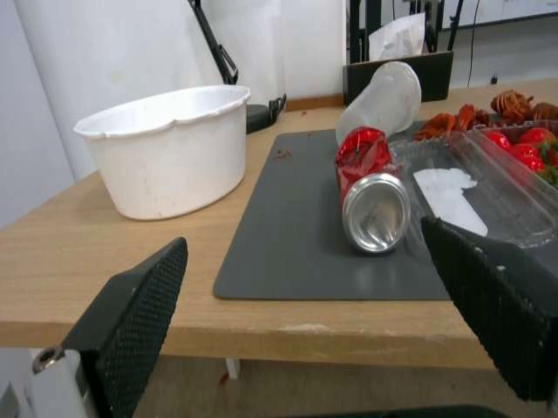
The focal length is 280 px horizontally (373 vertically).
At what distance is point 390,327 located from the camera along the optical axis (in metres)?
0.187

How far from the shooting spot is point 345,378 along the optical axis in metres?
1.047

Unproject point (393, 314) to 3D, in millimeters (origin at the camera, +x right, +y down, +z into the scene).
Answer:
(79, 53, 196)

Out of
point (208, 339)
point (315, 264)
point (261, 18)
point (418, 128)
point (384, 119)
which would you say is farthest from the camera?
point (261, 18)

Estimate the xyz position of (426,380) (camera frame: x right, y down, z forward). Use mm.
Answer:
(529, 450, 1003)

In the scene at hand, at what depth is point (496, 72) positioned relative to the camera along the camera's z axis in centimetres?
248.2

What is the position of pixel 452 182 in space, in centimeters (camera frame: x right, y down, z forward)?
(19.3, -2.5, 31.3)

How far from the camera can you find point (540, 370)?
6.6 cm

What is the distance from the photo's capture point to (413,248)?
24.2 centimetres

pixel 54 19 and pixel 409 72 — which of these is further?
pixel 54 19

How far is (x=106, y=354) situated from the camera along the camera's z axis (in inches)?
2.65

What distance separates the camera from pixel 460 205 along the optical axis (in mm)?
278

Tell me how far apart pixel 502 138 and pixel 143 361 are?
42.2 cm

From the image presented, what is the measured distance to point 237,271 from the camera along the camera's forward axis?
0.832ft

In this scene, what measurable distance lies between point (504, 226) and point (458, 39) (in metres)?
2.794

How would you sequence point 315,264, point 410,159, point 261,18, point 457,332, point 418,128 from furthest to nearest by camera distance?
1. point 261,18
2. point 418,128
3. point 410,159
4. point 315,264
5. point 457,332

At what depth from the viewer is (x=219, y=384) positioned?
1.097 meters

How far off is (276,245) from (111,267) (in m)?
0.172

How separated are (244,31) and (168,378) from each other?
1.019 meters

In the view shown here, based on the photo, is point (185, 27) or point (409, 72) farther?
point (185, 27)

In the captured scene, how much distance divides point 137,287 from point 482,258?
101mm

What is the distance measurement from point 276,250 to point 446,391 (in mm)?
1000

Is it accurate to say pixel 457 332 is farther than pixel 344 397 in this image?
No
